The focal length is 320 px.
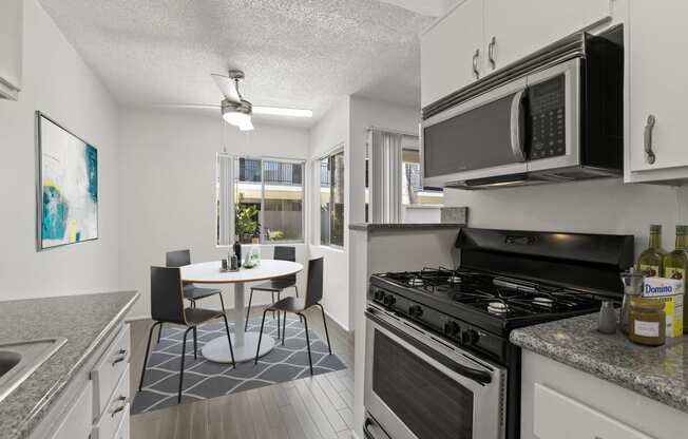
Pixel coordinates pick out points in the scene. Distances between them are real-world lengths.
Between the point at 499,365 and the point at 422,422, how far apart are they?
491 mm

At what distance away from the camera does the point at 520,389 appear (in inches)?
38.6

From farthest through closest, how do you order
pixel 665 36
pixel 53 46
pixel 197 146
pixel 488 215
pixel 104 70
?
pixel 197 146 > pixel 104 70 > pixel 53 46 > pixel 488 215 > pixel 665 36

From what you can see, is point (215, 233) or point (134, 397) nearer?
point (134, 397)

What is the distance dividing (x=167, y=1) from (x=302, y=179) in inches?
124

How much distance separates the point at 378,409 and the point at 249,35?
2.64 metres

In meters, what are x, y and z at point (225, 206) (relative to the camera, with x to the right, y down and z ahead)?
(-1.69, -0.19, 4.57)

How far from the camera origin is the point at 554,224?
154 centimetres

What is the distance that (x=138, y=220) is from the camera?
4.03 metres

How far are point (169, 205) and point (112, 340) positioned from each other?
3.39 metres

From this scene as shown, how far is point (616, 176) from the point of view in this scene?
1.24 metres

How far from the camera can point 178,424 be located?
2.03 m

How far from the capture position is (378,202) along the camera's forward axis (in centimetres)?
374

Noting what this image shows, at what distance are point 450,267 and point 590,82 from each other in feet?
3.96

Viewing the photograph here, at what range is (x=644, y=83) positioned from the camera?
0.97m

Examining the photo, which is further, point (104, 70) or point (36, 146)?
point (104, 70)

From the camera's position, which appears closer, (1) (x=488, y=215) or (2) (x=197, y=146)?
(1) (x=488, y=215)

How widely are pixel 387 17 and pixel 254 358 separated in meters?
2.94

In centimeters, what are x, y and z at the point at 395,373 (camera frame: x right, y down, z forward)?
(24, 71, 148)

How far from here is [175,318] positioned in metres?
2.43

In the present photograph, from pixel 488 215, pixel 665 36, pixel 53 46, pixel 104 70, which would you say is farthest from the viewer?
pixel 104 70

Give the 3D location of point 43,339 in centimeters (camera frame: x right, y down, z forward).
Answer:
(-91, 36, 97)

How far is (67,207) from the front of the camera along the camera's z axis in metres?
2.48
